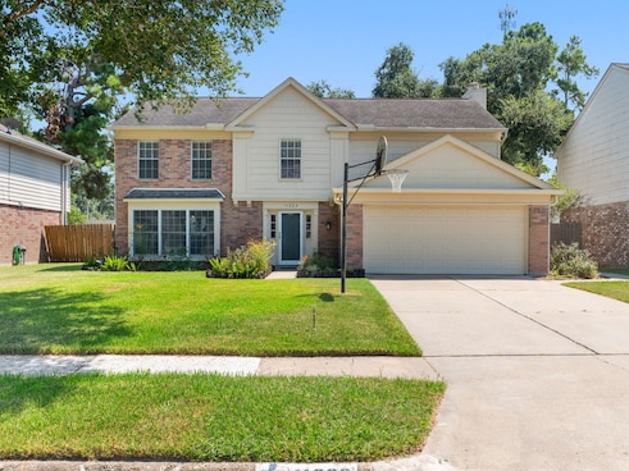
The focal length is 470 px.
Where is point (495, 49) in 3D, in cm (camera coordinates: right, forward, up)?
(1311, 3401, 1352)

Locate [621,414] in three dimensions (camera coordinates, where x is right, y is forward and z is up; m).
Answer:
(2.87, 4.44, -1.67)

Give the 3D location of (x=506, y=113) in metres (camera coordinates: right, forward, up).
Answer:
(11.40, 27.87, 7.26)

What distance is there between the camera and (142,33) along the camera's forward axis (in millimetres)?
9477

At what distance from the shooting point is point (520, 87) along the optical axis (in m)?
32.0

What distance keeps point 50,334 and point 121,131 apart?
13.0 metres

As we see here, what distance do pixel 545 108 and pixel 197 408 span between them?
28434 millimetres

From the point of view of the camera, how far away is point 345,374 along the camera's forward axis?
5.49 m

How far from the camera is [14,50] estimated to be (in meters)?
10.5

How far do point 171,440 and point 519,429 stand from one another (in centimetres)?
294

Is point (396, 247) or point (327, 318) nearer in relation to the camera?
point (327, 318)

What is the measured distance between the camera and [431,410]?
4434 mm

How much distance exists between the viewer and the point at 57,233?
74.3ft

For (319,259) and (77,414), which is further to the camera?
(319,259)

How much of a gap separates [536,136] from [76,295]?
84.0 ft

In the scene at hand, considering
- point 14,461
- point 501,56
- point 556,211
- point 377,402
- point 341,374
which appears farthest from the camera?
point 501,56

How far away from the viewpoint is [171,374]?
210 inches

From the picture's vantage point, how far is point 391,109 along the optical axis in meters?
20.4

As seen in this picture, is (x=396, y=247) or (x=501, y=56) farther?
(x=501, y=56)

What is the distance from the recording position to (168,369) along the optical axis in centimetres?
565

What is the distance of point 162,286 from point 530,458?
10.4m

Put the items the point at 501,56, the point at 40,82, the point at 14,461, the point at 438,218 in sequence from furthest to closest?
the point at 501,56
the point at 438,218
the point at 40,82
the point at 14,461

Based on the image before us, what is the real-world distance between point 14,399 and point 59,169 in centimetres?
2487
